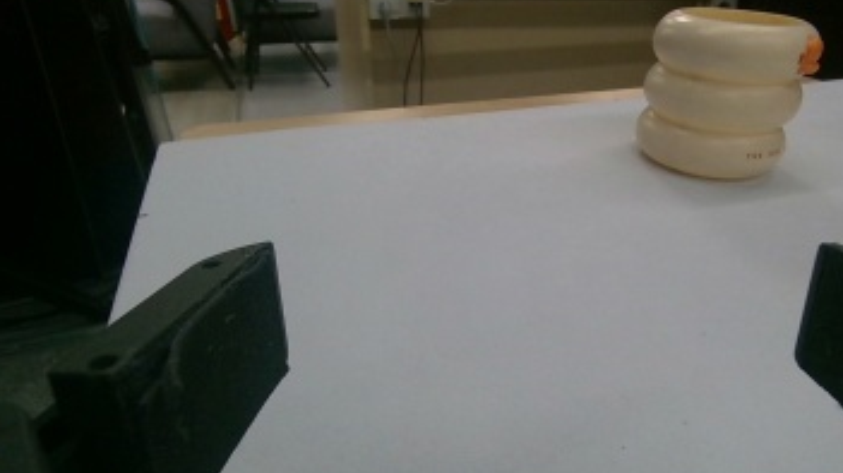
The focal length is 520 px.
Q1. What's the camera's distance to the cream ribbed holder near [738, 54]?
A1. 31.3cm.

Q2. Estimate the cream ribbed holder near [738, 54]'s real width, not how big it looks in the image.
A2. 9.8cm.

